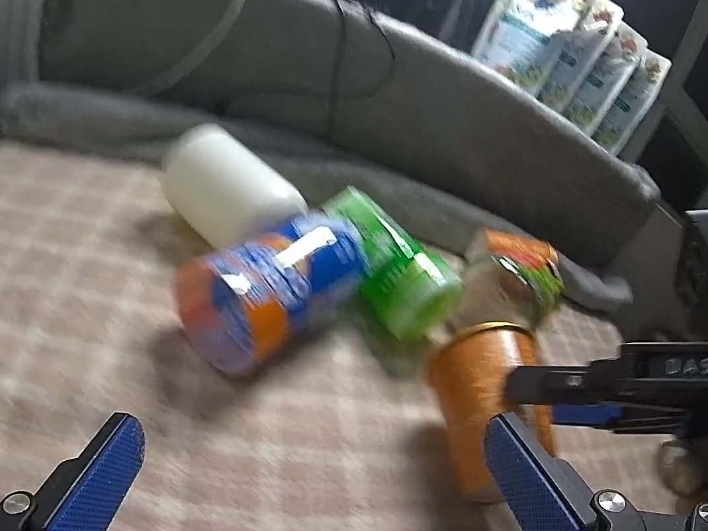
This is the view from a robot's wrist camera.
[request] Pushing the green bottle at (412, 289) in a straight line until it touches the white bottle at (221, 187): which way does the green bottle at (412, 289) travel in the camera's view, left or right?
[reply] left
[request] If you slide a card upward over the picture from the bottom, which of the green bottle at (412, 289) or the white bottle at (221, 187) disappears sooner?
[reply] the green bottle
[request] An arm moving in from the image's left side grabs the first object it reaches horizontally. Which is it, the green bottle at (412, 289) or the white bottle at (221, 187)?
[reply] the white bottle
